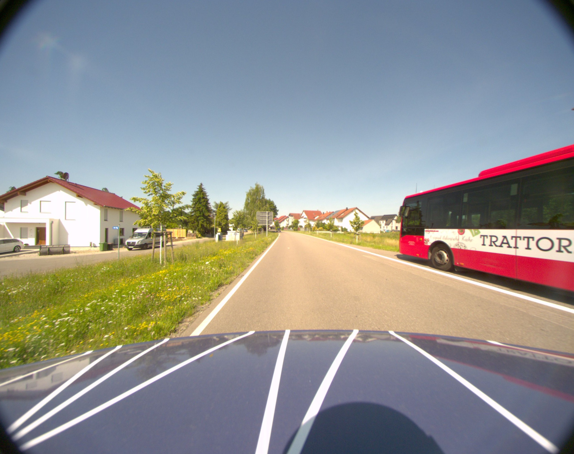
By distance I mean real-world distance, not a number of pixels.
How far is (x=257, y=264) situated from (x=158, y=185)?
17.9ft

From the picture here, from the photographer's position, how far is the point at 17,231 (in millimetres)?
23045

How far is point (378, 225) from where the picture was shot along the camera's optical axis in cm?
7847

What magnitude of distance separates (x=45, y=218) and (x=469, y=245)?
3808cm

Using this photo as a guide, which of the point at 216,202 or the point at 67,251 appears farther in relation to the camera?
the point at 216,202

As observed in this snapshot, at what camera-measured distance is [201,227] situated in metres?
49.8

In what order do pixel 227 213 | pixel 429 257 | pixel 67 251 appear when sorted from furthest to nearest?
1. pixel 227 213
2. pixel 67 251
3. pixel 429 257

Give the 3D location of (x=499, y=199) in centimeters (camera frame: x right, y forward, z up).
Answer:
(759, 723, 107)

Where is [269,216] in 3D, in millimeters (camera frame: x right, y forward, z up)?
(-3508, 37682, 2485)

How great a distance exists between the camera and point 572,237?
3756 millimetres

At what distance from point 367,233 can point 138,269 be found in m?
69.2

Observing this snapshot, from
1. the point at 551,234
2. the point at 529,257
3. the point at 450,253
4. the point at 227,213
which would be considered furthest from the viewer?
the point at 227,213

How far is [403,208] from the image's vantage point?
29.9 feet

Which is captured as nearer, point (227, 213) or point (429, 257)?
point (429, 257)

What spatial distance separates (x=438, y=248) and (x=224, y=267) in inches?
318

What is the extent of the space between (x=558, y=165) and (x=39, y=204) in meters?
39.6

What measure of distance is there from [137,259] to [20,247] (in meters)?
18.8

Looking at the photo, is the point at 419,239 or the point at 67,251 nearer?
the point at 419,239

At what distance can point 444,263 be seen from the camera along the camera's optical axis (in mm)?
6773

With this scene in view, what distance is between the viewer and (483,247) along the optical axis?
17.8 feet

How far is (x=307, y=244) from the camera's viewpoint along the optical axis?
19.8 metres

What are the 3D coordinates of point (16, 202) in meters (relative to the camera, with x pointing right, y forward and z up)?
(-31.05, 23.01, 3.00)

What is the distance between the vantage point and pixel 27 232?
2334 cm
